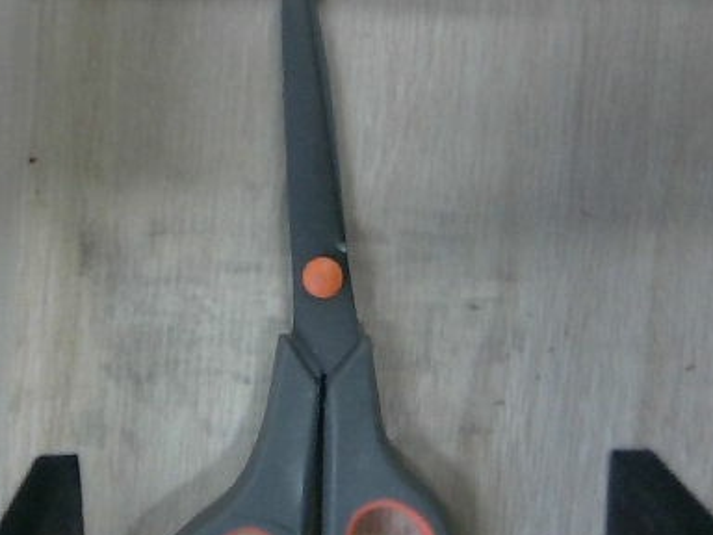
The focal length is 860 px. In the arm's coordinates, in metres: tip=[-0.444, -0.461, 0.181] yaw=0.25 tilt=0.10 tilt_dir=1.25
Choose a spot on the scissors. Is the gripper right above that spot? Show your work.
Scissors: at (324, 467)
Where the gripper would land: (312, 390)
Offset right in the image ≈ 0.003 m
Offset up in the image ≈ -0.019 m
Image right, in the arm's axes = (cos(yaw), sin(yaw)) = (cos(0.25), sin(0.25)) = (0.969, 0.247)
Image up, in the arm's axes = (-sin(yaw), cos(yaw)) = (-0.247, 0.969)
Move = offset right · image right + offset up · image up = 0.003 · (0.969, 0.247) + (-0.019) · (-0.247, 0.969) = (0.008, -0.018) m
New position = tip + move = (-0.444, -0.461) + (0.008, -0.018) = (-0.436, -0.479) m
Distance to move = √(0.008² + (-0.018)²) = 0.01970 m
Lined up (within 0.02 m)? 0.01970 < 0.02, so yes
